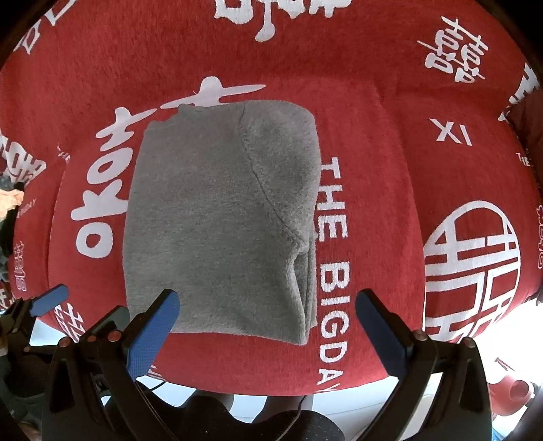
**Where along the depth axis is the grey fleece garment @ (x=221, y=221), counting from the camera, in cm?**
18.1 cm

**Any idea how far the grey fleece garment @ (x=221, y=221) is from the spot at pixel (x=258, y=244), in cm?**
4.0 cm

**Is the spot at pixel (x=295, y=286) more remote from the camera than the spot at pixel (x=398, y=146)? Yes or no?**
no

